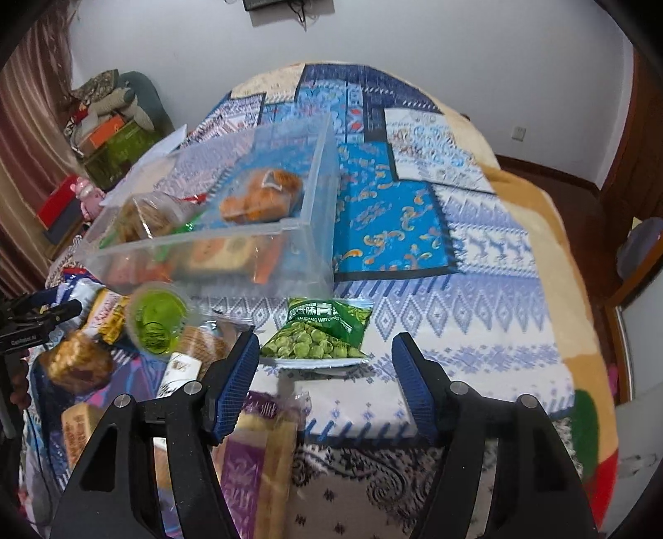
Which of the point at x=244, y=468 and point x=201, y=340 is the camera farther from? It's point x=201, y=340.
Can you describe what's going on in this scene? A black gripper is reaching over a bed-like surface with a blue and white patterned cover, and a green snack packet lies between its fingers. More packaged foods are gathered on the left, some inside a clear bin. Behind them are a plain pale wall, a shiny curtain and a pile of belongings.
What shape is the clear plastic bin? Rectangular, with an open top
please estimate depth for the green jelly cup at x=157, y=319
Report lengths in mm. Roughly is fine. It's 148mm away.
I'd like the distance from the camera to the green pea packet at x=320, y=336. Report lengths in mm. Roughly is fine. Roughly 133mm from the viewpoint.
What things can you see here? There are a clear plastic bin with packaged food in it, several snack packages, a patterned cover, a curtain, a pink toy and black gripper fingers.
